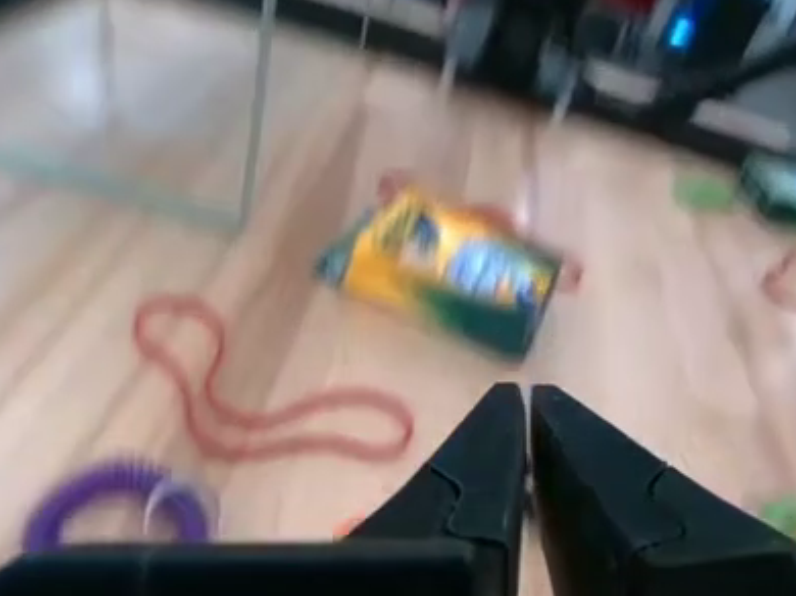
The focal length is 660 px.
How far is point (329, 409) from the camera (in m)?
0.273
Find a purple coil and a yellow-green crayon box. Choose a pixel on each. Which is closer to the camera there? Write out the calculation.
Purple coil: at (125, 478), depth ≈ 22.1 cm
Yellow-green crayon box: at (425, 258), depth ≈ 33.5 cm
Compare the depths: 22.1 < 33.5
Answer: purple coil
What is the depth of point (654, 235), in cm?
48.6
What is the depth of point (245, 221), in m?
0.350
